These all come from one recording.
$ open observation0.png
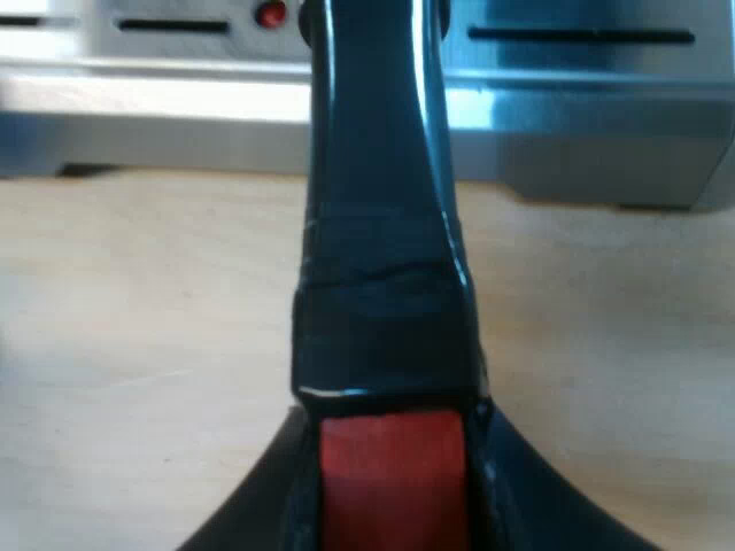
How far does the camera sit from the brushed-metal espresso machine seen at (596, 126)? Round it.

0.21 metres

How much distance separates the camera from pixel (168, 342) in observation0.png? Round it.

0.26 metres

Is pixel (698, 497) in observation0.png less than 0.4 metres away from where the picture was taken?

yes

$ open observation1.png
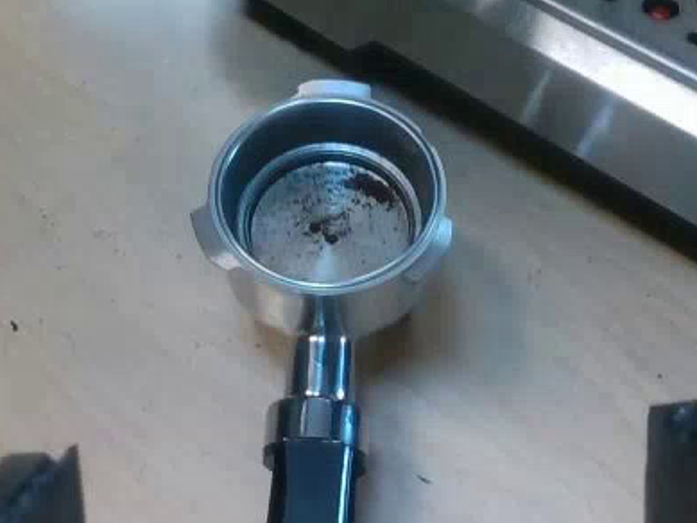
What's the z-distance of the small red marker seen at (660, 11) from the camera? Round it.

0.33 metres

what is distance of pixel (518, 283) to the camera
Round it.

0.33 metres

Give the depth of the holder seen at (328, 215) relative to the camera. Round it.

0.29 metres

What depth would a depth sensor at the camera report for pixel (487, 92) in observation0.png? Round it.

0.21 metres

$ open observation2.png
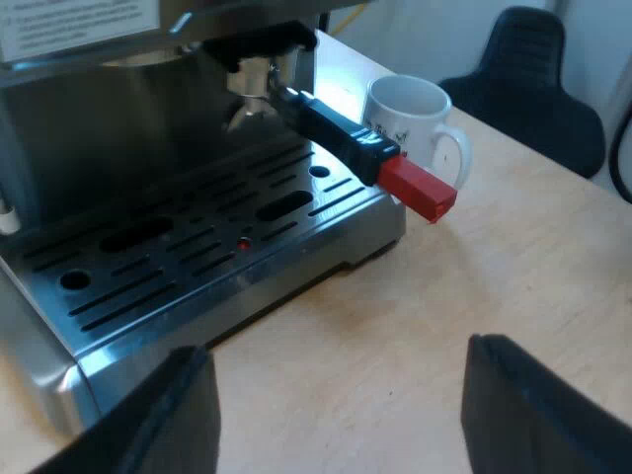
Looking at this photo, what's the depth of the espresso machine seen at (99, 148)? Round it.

0.42 metres

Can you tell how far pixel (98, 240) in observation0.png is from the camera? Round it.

0.27 metres

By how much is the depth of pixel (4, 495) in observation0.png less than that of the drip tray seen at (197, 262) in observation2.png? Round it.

0.17 metres

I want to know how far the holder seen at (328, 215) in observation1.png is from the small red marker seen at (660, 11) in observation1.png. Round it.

0.12 metres

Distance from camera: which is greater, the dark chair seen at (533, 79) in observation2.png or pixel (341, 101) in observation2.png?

the dark chair seen at (533, 79) in observation2.png

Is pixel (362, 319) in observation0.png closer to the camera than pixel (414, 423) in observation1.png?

yes

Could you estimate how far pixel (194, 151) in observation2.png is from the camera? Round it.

0.48 metres

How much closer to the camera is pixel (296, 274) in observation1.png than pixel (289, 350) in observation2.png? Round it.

0.16 metres

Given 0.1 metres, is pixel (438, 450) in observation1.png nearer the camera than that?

no

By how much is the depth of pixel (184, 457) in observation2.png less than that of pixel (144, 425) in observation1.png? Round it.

0.21 metres

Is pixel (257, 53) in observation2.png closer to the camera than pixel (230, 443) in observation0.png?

no

